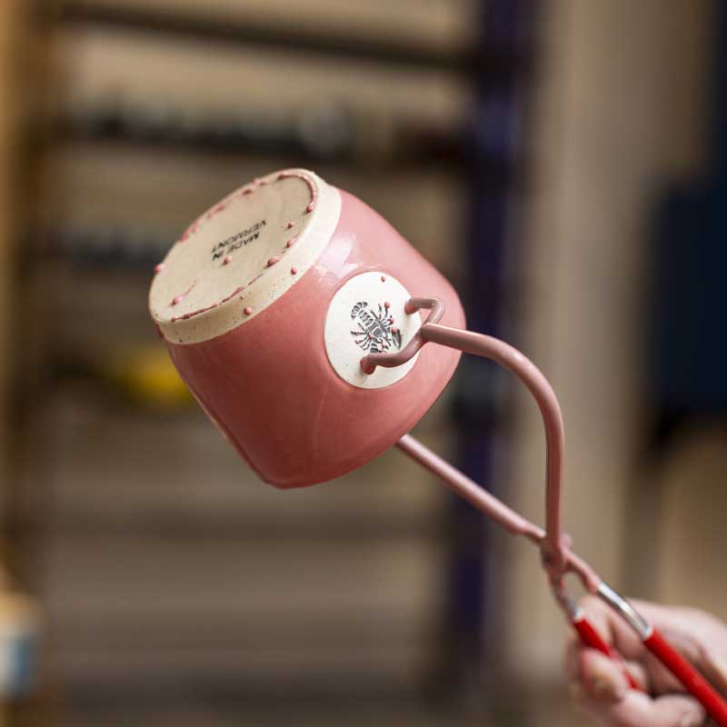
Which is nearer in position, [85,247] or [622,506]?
[85,247]

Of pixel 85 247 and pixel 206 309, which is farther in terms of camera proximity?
pixel 85 247

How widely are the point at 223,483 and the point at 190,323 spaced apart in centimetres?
230

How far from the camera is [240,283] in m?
0.46

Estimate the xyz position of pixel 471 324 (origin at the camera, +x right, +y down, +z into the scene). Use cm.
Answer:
(28, -10, 265)

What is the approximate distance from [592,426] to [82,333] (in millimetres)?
1469

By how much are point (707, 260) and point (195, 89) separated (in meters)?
1.45

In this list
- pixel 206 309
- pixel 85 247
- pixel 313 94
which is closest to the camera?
pixel 206 309

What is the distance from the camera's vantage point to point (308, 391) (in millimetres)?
472

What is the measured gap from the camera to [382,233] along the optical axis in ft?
1.64

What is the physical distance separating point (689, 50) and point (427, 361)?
2.87m

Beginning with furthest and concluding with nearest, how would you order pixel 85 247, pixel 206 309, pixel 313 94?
pixel 313 94 → pixel 85 247 → pixel 206 309

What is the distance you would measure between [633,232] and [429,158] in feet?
2.45

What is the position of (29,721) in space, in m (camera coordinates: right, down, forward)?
(-0.58, 0.62, 1.76)

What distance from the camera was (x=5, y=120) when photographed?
250 cm

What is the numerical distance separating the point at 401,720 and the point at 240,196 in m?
2.26

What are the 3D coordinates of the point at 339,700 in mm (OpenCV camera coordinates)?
(-63, 883, 2654)

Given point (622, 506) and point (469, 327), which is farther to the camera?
point (622, 506)

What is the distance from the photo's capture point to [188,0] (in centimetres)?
264

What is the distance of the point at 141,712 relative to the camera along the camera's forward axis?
2498mm

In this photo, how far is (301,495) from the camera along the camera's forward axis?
2.78 meters

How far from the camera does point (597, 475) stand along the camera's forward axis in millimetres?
2994

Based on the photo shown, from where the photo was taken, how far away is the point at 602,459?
299 cm
